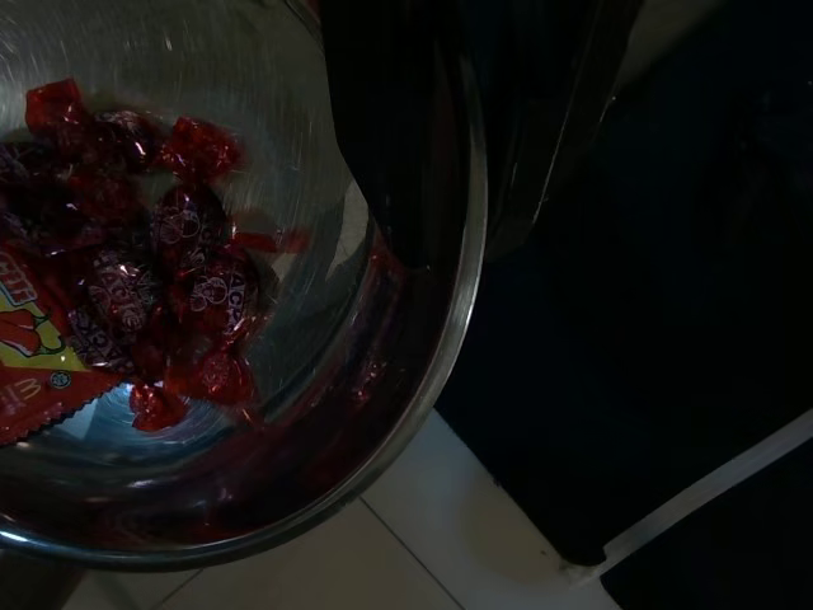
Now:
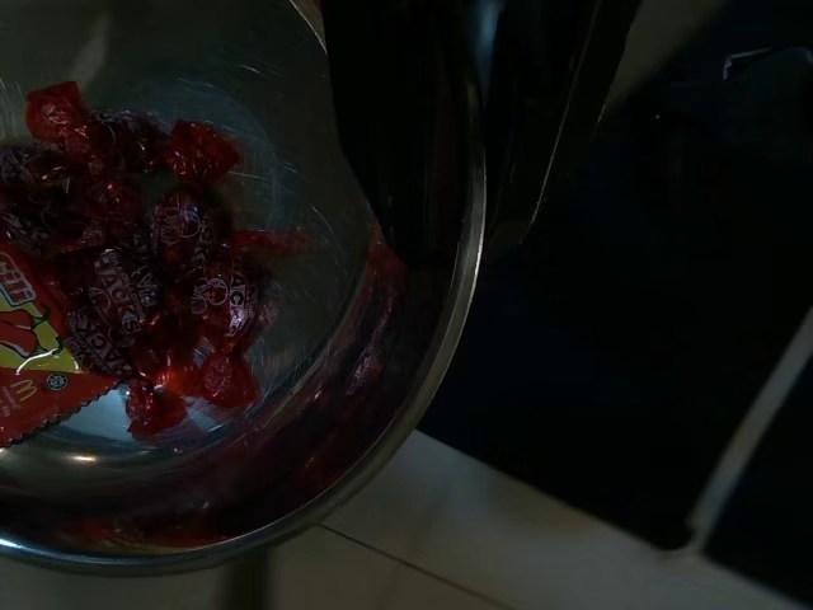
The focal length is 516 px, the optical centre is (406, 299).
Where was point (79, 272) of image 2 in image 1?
moved
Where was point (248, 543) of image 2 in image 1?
on the gripper
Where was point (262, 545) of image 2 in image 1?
on the gripper
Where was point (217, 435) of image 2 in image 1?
moved
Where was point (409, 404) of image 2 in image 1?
on the gripper
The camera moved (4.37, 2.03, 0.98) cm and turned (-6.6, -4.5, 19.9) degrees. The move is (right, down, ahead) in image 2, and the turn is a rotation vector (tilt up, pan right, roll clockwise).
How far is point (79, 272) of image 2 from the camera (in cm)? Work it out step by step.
Match in image 1: it moved, so can't triangulate
Estimated depth ≈ 14.2 cm
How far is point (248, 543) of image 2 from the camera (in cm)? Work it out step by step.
Match in image 1: it moves with the camera, so can't triangulate
Estimated depth ≈ 10.3 cm
